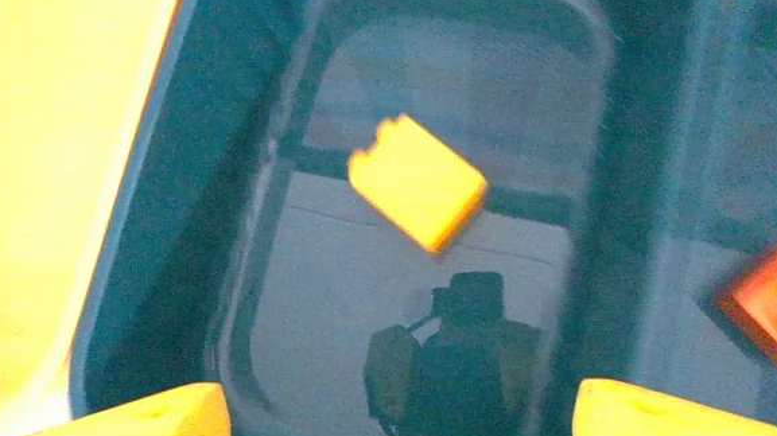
Prompt: Reading the scene left to right like a line of text, which comes first, the orange-red brick at (776, 303) or the yellow brick at (416, 182)?
Response: the yellow brick

Prompt: Reading the image from right to left, which do you come to first, the yellow brick at (416, 182) or the orange-red brick at (776, 303)?
Response: the orange-red brick

